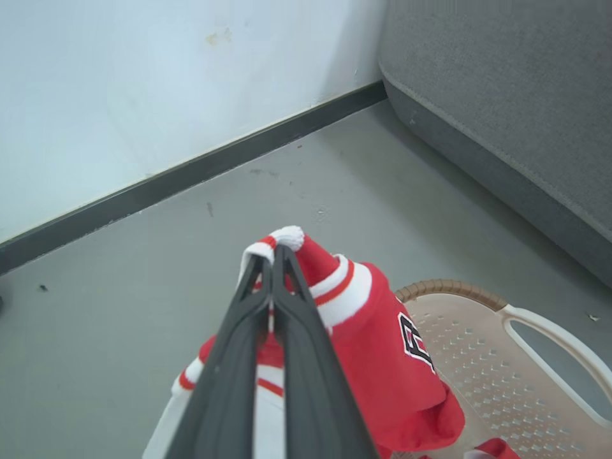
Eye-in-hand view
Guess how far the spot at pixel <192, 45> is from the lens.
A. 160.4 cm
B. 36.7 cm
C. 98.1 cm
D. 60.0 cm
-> B
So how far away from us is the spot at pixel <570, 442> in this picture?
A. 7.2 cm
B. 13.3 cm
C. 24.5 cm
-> C
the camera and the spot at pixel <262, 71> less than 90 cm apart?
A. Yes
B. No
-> A
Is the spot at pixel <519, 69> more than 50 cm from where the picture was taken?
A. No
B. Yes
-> A
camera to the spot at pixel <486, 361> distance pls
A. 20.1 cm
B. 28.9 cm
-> B
